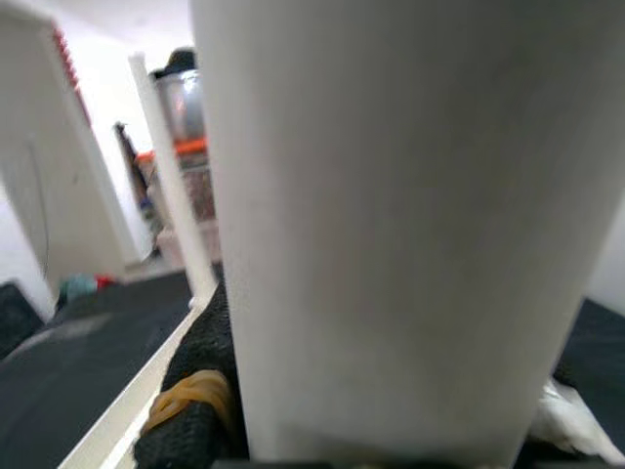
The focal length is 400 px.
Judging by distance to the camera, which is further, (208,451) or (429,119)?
(208,451)

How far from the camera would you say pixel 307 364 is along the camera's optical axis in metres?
0.063

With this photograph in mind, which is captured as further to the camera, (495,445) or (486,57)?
(495,445)

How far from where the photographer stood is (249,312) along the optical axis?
6.5 cm

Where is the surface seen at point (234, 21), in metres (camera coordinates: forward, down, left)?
(0.050, -0.027, 0.010)

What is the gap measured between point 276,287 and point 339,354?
14 mm

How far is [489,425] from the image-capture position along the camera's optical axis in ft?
0.212

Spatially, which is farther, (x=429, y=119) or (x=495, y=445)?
(x=495, y=445)

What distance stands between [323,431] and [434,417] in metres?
0.019

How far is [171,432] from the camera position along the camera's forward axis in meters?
0.069

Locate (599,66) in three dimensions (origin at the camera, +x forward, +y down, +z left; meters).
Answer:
(0.047, -0.020, -0.034)

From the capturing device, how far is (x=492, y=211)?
0.162 feet

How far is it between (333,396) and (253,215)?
0.106 ft

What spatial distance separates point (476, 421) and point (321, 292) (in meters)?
0.034

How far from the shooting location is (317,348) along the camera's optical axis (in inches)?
2.38

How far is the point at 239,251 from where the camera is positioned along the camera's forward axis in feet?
0.202

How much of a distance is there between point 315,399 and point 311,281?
2.3cm

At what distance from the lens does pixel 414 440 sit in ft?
0.215

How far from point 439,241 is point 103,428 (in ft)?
1.535

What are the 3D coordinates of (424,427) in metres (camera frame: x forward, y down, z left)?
(0.064, 0.032, -0.018)

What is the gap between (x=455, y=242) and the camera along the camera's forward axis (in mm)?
50
